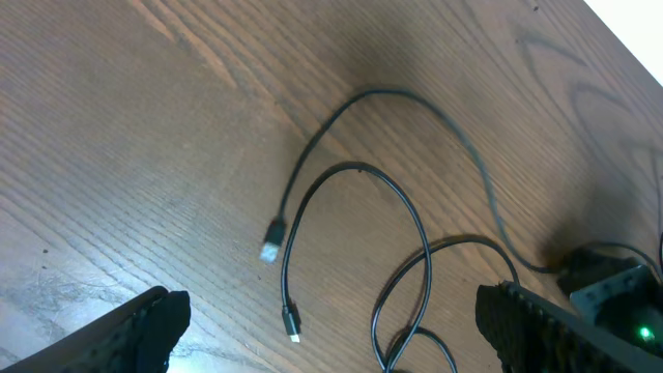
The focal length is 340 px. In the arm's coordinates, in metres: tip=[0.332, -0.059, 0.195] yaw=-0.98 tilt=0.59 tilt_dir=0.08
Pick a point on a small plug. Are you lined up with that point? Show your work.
Small plug: pixel (275, 234)
Where the gripper would land: (259, 237)
Gap right in the image ≈ 0.013 m
Gap up in the image ≈ 0.002 m
Image right, in the arm's axes = (cos(yaw), sin(yaw)) = (cos(-0.98), sin(-0.98)) = (0.557, -0.830)
Image up, in the arm's axes = (-sin(yaw), cos(yaw)) = (0.830, 0.557)
Move = gap right × image right + gap up × image up = 0.013 × (0.557, -0.830) + 0.002 × (0.830, 0.557) = (0.009, -0.010) m
Goal = tip + move = (0.332, -0.059) + (0.009, -0.010) = (0.341, -0.069) m
Distance to move = √(0.009² + (-0.010)²) = 0.013 m
Lined up (within 0.02 m)? 0.013 < 0.02, so yes
